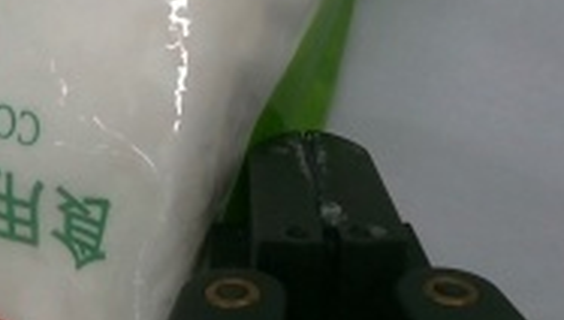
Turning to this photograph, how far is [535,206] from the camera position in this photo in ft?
0.49

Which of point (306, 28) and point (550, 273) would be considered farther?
point (550, 273)

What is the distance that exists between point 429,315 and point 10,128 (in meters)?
0.07

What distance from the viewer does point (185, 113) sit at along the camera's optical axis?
0.10m

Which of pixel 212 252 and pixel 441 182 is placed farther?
pixel 441 182

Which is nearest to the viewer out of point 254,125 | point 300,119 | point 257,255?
point 257,255

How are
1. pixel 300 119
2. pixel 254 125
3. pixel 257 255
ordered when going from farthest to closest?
pixel 300 119 > pixel 254 125 > pixel 257 255

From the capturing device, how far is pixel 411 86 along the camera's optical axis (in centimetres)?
15.7

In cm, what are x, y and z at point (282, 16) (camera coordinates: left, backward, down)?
(0.0, -10.4, -2.3)

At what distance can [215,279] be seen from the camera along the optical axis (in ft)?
0.25

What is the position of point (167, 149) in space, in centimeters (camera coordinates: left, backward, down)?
(1.7, -9.7, -0.2)

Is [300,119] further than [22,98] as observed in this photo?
Yes

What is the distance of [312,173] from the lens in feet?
0.32

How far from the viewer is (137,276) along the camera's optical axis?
0.320 ft

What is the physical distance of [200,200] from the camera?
99 millimetres

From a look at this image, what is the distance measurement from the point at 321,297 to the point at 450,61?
92 millimetres

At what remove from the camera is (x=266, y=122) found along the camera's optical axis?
0.386 ft

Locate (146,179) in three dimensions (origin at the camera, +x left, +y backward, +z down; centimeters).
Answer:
(2.0, -9.8, 0.3)

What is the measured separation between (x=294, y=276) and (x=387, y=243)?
0.01m

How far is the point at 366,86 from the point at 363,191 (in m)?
0.07

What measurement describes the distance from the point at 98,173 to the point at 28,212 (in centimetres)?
1.3

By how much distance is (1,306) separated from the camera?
3.94 inches
